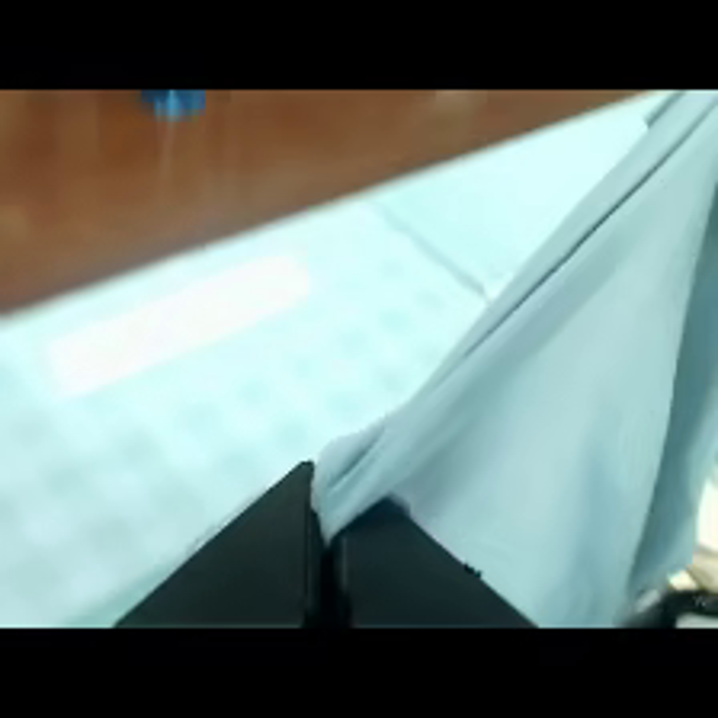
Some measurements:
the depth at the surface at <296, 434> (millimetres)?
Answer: approx. 792 mm
